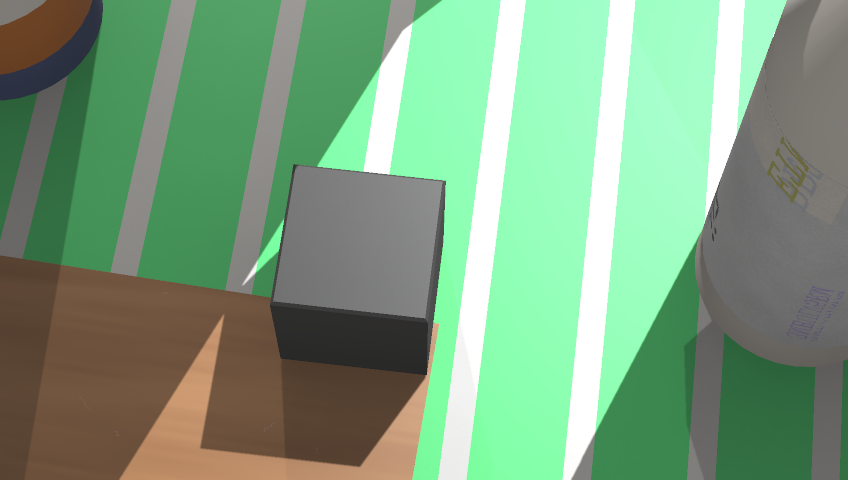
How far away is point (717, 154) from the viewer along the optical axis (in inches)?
19.89

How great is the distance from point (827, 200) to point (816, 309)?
2.27 inches

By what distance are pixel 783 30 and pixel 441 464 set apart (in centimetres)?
15.9

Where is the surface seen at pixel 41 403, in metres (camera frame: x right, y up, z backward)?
(-0.106, -0.045, -0.472)

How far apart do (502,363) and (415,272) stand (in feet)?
0.161

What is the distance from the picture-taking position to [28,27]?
0.483 metres

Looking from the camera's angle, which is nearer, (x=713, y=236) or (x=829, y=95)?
(x=829, y=95)

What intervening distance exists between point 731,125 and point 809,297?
0.293 ft

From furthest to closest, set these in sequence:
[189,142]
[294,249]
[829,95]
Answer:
[189,142] > [294,249] > [829,95]

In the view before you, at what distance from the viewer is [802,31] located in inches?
14.51

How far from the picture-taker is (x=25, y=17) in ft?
1.568

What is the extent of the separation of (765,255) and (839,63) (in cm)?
8.2

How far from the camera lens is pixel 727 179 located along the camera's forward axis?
17.28 inches

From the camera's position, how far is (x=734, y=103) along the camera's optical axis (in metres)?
0.512

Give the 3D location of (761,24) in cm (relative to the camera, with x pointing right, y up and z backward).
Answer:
(10.4, 6.6, -52.4)

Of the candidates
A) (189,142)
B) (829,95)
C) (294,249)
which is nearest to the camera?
(829,95)

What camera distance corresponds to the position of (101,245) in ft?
1.613

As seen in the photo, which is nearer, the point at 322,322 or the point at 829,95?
the point at 829,95

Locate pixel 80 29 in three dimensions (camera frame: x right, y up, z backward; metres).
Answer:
(-0.102, 0.063, -0.506)

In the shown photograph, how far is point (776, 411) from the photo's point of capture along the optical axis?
18.59 inches

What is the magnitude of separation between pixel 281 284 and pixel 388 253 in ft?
0.095

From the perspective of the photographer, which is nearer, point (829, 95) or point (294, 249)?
point (829, 95)

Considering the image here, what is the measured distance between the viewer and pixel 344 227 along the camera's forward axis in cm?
44.9
